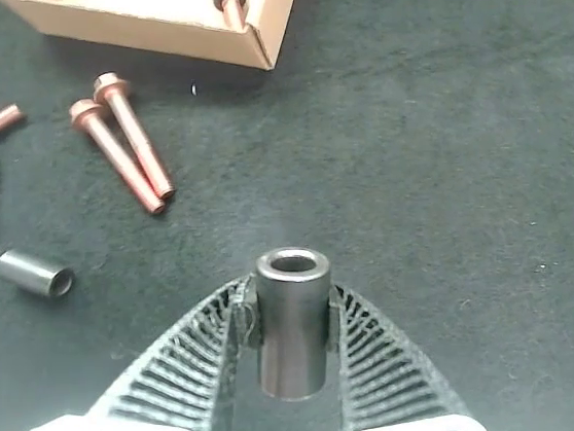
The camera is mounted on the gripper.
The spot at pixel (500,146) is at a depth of 226 mm.
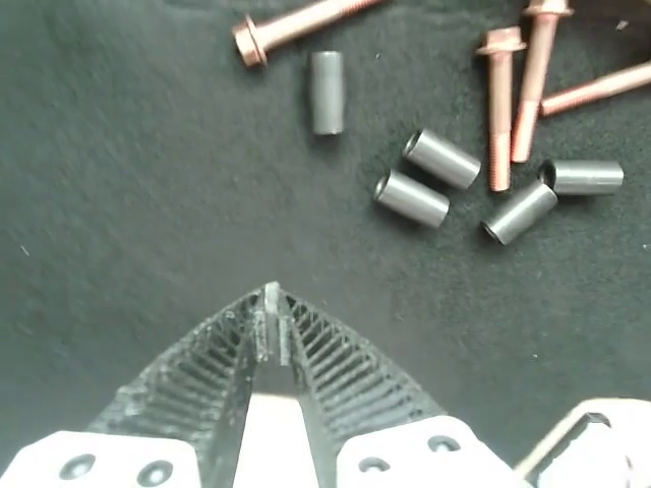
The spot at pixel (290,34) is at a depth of 192 mm.
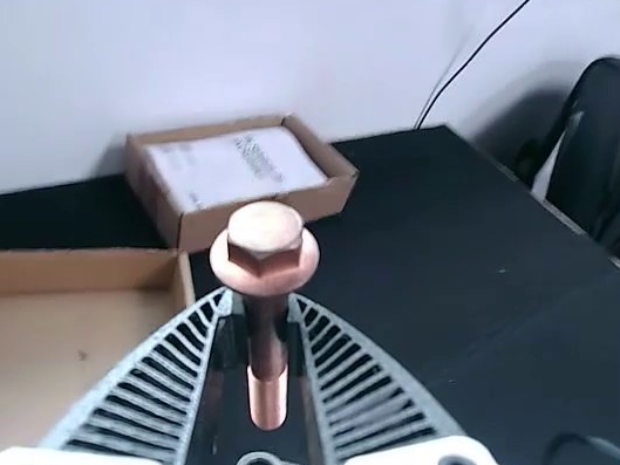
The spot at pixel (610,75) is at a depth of 885 mm.
